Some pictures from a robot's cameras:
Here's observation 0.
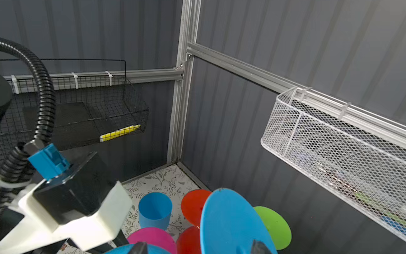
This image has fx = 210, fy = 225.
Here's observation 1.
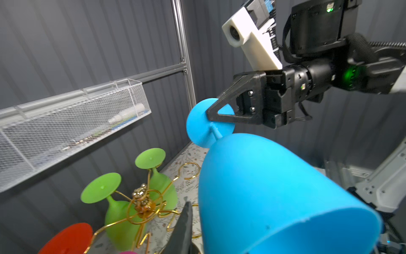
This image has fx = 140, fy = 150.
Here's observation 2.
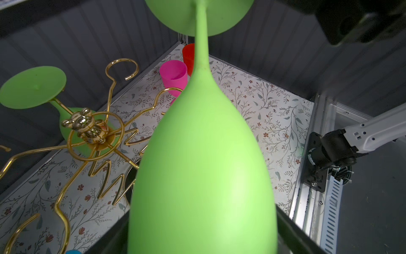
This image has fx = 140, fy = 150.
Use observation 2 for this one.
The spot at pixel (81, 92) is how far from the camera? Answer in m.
Roughly 0.49 m.
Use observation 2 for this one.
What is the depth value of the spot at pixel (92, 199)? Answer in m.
Roughly 0.41 m.
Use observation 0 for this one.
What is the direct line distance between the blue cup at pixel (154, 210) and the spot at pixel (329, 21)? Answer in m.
Roughly 0.59 m.
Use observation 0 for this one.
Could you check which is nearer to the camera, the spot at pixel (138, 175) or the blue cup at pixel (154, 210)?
The blue cup at pixel (154, 210).
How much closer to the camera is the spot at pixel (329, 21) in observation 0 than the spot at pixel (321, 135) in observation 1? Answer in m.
0.20 m.
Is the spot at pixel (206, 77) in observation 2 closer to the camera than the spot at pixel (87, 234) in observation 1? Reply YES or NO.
YES.
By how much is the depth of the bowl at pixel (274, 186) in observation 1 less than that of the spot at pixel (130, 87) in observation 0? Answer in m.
0.62 m.
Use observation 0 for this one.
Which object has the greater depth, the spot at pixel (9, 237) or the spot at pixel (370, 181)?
The spot at pixel (370, 181).
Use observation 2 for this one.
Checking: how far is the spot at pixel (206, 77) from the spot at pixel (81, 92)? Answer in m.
Roughly 0.59 m.
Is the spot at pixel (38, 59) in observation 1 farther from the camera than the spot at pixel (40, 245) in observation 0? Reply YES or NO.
YES.
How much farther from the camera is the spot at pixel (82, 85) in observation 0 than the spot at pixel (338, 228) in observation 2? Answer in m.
0.17 m.
